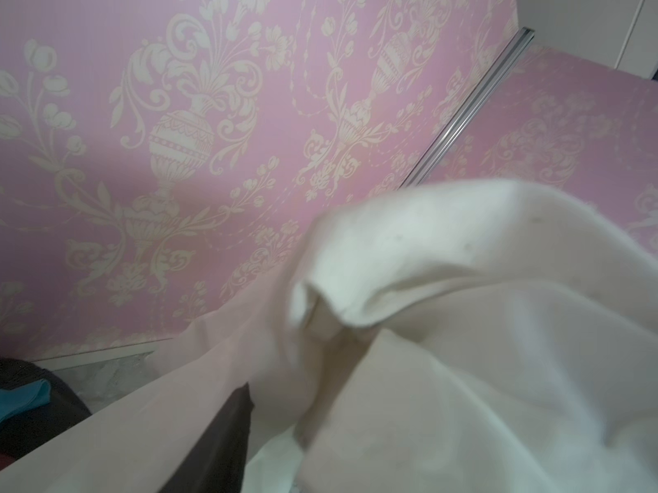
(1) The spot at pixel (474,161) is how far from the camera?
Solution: Approximately 738 mm.
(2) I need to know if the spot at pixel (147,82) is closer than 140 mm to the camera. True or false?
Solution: False.
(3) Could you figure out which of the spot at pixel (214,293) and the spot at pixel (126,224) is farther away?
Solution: The spot at pixel (214,293).
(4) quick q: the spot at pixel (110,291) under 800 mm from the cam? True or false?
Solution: True.
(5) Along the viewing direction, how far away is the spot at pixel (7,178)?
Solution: Approximately 273 mm.
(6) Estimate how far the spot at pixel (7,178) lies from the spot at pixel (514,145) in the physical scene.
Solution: Approximately 908 mm.
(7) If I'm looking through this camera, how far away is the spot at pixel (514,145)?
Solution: Approximately 694 mm.
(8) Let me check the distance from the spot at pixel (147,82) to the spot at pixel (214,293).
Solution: Approximately 403 mm.
